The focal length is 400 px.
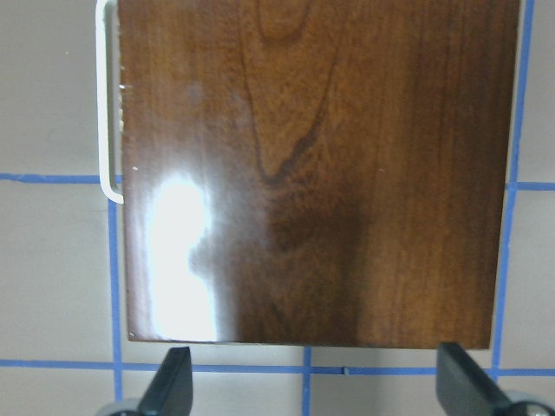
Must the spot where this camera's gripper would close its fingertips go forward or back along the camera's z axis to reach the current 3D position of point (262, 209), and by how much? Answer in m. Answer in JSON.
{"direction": "forward", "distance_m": 0.117}

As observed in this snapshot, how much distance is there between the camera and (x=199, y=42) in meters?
0.261

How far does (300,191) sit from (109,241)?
1.040 feet

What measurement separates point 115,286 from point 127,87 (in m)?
0.313

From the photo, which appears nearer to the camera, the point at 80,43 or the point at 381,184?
the point at 381,184

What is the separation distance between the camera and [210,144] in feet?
0.888

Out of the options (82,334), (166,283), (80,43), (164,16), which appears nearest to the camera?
(164,16)

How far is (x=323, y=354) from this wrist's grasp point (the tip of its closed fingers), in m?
0.379

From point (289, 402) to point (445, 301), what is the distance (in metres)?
0.316

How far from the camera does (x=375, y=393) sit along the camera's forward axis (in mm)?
521

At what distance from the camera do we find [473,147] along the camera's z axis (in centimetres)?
27.2

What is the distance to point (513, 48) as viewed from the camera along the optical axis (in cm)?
26.2

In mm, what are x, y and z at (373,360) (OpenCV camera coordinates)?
(120, 193, 516)

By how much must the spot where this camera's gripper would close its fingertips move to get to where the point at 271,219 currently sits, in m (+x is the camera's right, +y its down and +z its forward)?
(-0.018, -0.050, 0.118)

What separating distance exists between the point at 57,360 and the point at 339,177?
0.456 metres

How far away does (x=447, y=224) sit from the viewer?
280mm

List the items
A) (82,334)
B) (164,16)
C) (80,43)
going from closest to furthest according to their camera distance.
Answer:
1. (164,16)
2. (80,43)
3. (82,334)

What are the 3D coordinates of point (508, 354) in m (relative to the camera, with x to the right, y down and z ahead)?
(0.295, 0.188, 0.517)

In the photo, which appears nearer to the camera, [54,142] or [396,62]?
[396,62]

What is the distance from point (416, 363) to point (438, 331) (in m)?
0.259

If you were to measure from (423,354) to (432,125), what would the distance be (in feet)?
1.162

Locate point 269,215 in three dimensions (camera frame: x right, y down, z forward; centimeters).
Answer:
(-0.7, 0.4, 27.8)

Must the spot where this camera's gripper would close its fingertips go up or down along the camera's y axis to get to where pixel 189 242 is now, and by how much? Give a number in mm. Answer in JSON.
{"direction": "up", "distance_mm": 35}

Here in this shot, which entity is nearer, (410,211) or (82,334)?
(410,211)

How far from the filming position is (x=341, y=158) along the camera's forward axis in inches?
10.75

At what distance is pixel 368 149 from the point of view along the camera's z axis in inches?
10.72

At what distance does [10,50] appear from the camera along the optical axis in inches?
18.40
